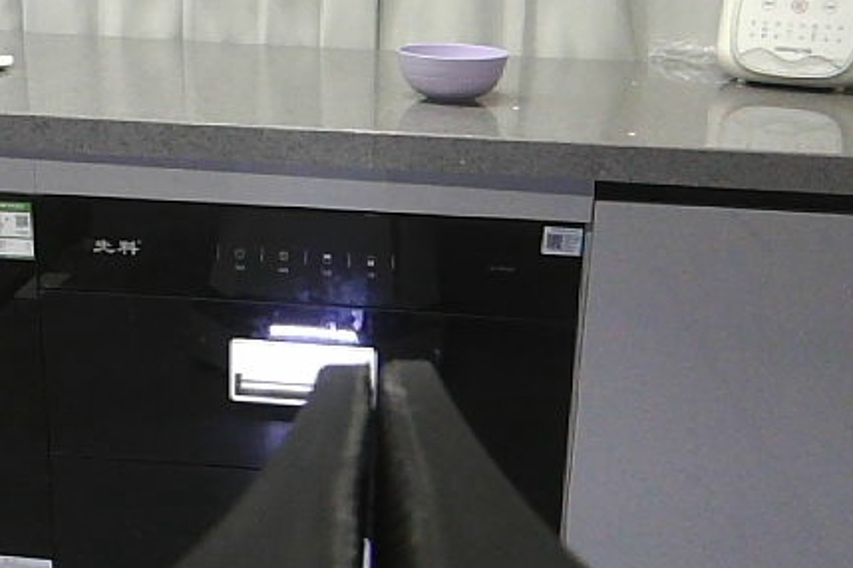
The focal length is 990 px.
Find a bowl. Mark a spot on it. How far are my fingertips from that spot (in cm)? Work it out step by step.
Where the fingertips would meet: at (380, 437), depth: about 12.0 cm
Bowl: at (444, 70), depth: about 112.0 cm
Forward = object depth - fingertip depth = 112.0 - 12.0 = 100.0 cm
Right of the fingertips: about 7.2 cm
Down from the fingertips: about -16.5 cm
Total distance = sqrt(forward^2 + right^2 + down^2) = sqrt(100.0^2 + 7.2^2 + (-16.5)^2) = 101.6 cm
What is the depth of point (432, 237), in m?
1.039
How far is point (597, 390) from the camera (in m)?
1.068
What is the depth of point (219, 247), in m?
1.063
